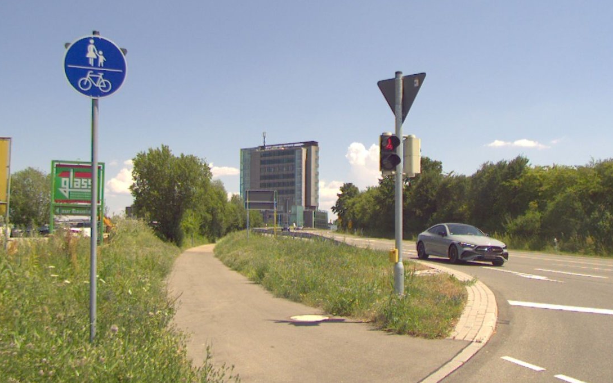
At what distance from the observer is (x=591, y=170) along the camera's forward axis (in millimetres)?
45084

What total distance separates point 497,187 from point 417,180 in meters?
15.2

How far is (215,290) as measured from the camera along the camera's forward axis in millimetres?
13800

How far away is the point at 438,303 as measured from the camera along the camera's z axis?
8.64 m

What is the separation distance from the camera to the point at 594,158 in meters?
48.0

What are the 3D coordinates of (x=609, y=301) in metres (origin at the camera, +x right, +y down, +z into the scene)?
(5.27, 1.86, 9.94)

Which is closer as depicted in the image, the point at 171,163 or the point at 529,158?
the point at 171,163

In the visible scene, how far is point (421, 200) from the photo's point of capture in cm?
6712

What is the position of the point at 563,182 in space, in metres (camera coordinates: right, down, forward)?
(20.96, -0.67, 46.87)

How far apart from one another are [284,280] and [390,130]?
5689mm

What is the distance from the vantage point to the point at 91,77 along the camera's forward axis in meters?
5.35

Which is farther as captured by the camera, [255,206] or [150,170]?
[150,170]

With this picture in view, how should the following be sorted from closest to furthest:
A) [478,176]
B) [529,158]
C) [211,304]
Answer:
[211,304] < [529,158] < [478,176]

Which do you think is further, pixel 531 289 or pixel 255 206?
pixel 255 206

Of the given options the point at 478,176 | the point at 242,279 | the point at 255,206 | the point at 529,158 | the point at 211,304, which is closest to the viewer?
the point at 211,304

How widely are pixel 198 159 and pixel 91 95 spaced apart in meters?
43.4

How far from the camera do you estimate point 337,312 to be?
9559 millimetres

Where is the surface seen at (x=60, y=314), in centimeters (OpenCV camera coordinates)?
(-304, 146, 669)

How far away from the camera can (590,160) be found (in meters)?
44.8

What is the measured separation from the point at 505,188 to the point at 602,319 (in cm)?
4708

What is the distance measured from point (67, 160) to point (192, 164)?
83.7 ft

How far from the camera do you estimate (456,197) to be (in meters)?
60.8

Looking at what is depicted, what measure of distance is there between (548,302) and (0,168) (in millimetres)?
10290
